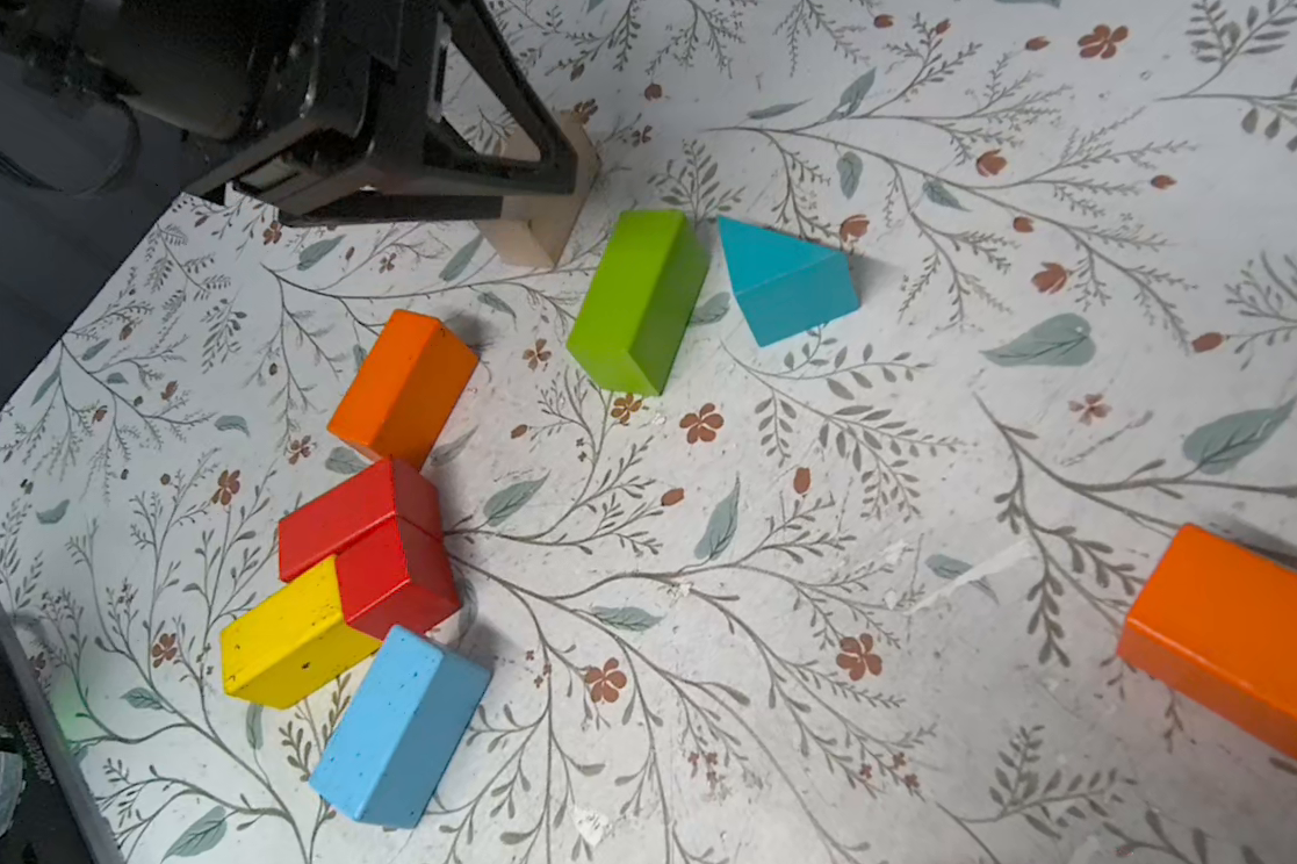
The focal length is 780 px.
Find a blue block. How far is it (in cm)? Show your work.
Position in the image: (396, 740)
Edge pixels: (348, 707), (450, 759)
Size in pixels = √((450 − 348)² + (759 − 707)²) = 114 px
Actual size ≈ 3.8 cm
Depth = focal length × actual size ÷ size in pixels = 780 × 3.8 ÷ 114 = 26.0 cm
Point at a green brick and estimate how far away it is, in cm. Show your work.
Position in the image: (651, 271)
Edge pixels: (592, 282), (688, 318)
Size in pixels = √((688 − 592)² + (318 − 282)²) = 103 px
Actual size ≈ 3.9 cm
Depth = focal length × actual size ÷ size in pixels = 780 × 3.9 ÷ 103 = 29.5 cm
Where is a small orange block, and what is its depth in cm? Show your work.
Position in the image: (388, 420)
Edge pixels: (368, 458), (443, 324)
Size in pixels = √((443 − 368)² + (458 − 324)²) = 154 px
Actual size ≈ 6.1 cm
Depth = focal length × actual size ÷ size in pixels = 780 × 6.1 ÷ 154 = 30.9 cm
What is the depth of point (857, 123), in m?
0.324
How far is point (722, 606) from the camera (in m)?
0.265
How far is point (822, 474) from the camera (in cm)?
27.0
